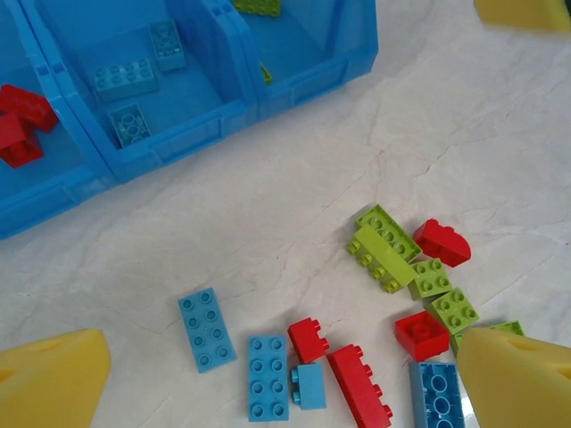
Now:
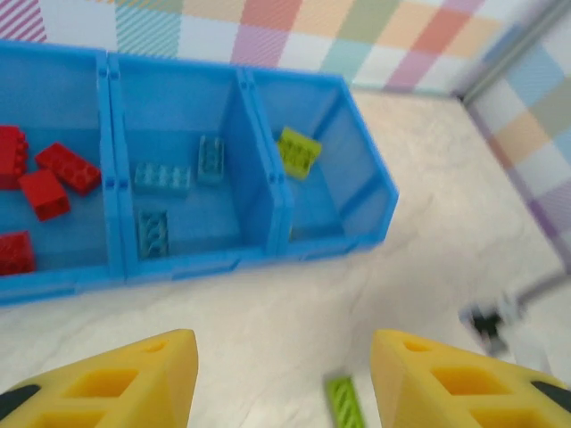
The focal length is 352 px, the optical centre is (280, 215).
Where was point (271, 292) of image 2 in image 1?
[275, 149]
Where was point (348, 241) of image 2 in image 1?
[336, 61]
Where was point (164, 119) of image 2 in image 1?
[104, 21]
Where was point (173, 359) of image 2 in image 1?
on the gripper
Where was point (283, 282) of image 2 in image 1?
[285, 135]
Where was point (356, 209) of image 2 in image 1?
[338, 30]
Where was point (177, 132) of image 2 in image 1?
[127, 33]
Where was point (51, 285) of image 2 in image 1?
[43, 197]
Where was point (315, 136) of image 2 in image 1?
out of view
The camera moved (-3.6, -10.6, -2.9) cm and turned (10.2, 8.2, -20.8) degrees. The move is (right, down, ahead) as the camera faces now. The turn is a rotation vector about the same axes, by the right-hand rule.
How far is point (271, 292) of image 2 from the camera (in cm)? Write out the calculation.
Same point in image 1: (275, 149)
Lens distortion: small
Without the rotation = (275, 149) rotated by (-10.2, -8.2, 20.8) degrees = (238, 204)
Parallax in y = 204 - 292 = -88 px
Pixels from centre = 204 - 215 = -11 px
Depth = (focal length · move down - pixels from centre · move ahead) / parallax = (352 · (-10.6) - (-11) · (-2.9)) / (-88) = (-3731.2 - 31.9) / (-88) = -3763.1 / (-88) = 42.8 cm
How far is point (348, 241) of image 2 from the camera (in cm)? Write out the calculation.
Same point in image 1: (336, 61)
Lens distortion: small
Without the rotation = (336, 61) rotated by (-10.2, -8.2, 20.8) degrees = (321, 151)
Parallax in y = 151 - 241 = -90 px
Pixels from centre = 151 - 215 = -64 px
Depth = (focal length · move down - pixels from centre · move ahead) / parallax = (352 · (-10.6) - (-64) · (-2.9)) / (-90) = (-3731.2 - 185.6) / (-90) = -3916.8 / (-90) = 43.5 cm
